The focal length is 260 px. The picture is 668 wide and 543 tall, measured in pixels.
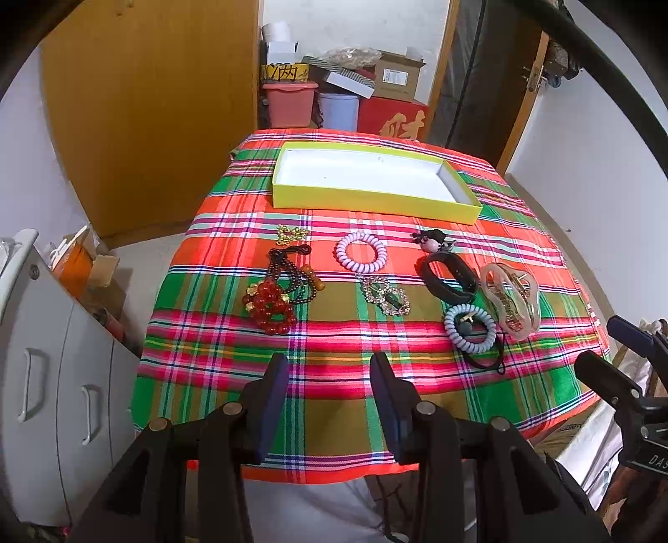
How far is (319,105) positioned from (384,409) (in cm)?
120.9

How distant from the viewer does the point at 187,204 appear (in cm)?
85.0

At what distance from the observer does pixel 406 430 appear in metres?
0.07

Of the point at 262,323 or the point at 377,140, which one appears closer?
the point at 262,323

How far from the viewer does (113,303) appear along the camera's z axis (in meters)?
0.66

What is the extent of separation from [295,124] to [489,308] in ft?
3.44

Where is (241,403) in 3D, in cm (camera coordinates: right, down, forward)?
(-3.0, 3.8, 7.8)

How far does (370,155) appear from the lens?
0.38 m

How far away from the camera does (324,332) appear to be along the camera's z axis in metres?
0.21

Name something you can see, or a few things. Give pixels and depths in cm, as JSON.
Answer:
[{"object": "yellow box", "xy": [376, 200], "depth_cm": 29.1}, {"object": "jewelry", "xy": [380, 292], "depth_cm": 23.5}]

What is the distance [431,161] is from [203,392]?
0.47 meters

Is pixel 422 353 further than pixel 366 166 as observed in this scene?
No

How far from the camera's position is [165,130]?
1.903 feet

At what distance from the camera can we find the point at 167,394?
158 millimetres

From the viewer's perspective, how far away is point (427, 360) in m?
0.20

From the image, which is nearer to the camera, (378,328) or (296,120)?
(378,328)

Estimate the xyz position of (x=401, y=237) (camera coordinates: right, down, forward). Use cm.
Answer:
(8.2, -6.3, 28.6)

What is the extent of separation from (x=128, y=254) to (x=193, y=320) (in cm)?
105.9
